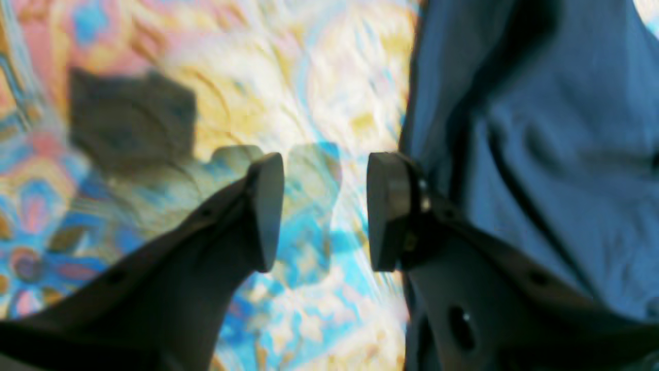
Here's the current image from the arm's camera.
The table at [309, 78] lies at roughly 0.139 meters from the camera.
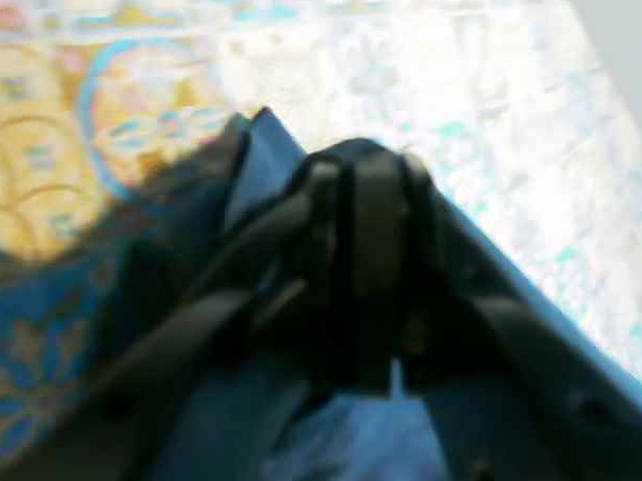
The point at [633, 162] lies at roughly 0.861 meters from the camera.
